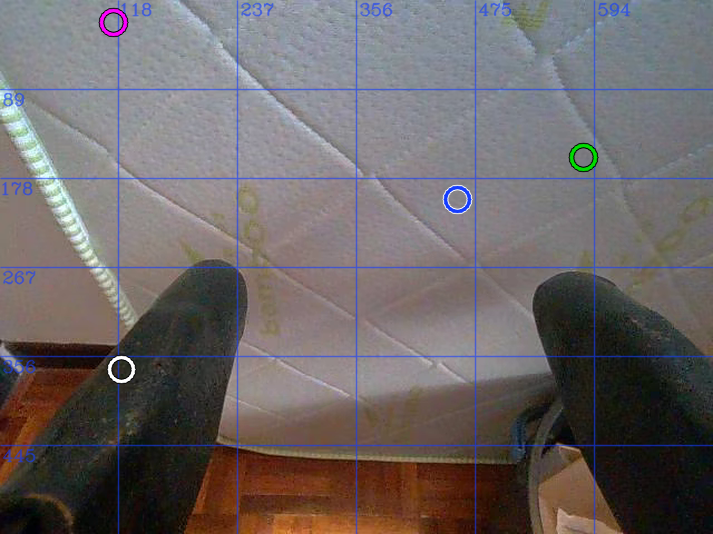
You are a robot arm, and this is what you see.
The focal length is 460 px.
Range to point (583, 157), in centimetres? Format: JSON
{"result_cm": 25.5}
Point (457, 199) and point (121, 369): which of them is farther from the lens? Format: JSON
{"result": "point (457, 199)"}
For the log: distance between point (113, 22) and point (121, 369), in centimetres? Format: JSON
{"result_cm": 20.0}
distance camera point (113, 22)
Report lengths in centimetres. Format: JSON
{"result_cm": 20.1}
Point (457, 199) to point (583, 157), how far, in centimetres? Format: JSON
{"result_cm": 7.3}
